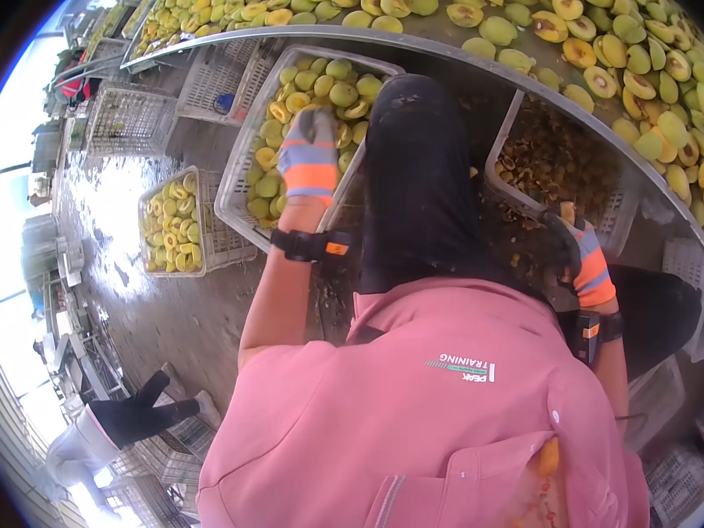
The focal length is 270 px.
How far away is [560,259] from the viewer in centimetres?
30.3

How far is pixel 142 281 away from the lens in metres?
1.59

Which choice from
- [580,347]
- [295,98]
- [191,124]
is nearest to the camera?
[580,347]

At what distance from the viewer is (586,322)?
0.23 meters

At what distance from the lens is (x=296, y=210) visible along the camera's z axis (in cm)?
32.1

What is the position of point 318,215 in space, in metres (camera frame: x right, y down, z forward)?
(-0.042, -0.060, 0.331)

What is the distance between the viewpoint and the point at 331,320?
3.138ft

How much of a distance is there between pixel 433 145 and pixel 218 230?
790 mm

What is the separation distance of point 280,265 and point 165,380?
6.510ft

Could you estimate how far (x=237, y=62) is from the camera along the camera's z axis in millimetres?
870

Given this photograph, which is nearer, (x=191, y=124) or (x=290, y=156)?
(x=290, y=156)

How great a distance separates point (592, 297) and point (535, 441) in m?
0.27

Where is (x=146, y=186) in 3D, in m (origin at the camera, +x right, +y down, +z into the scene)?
(-1.423, -0.554, 1.408)

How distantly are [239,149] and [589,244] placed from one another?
824mm

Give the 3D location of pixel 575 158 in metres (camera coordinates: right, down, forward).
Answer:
(0.552, -0.281, 0.469)

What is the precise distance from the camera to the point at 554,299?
2.273 ft

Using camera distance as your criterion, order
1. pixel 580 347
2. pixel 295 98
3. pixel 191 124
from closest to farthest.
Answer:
pixel 580 347
pixel 295 98
pixel 191 124

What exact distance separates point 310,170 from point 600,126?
1.339 feet

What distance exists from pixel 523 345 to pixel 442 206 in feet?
0.66

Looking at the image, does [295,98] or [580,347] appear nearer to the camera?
[580,347]

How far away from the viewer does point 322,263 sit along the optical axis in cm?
95.6

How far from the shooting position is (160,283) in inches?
56.99
